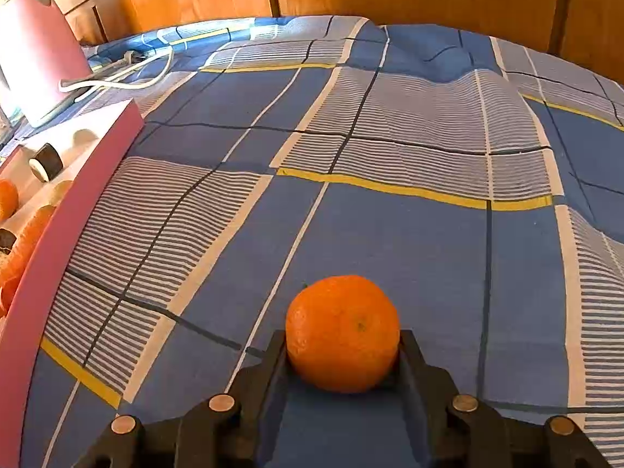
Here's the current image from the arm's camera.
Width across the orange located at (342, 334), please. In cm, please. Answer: 3.8 centimeters, roughly.
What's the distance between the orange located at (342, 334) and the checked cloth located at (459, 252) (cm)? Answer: About 8.1 centimeters, straight-line.
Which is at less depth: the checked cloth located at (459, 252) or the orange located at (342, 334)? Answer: The closer one is the orange.
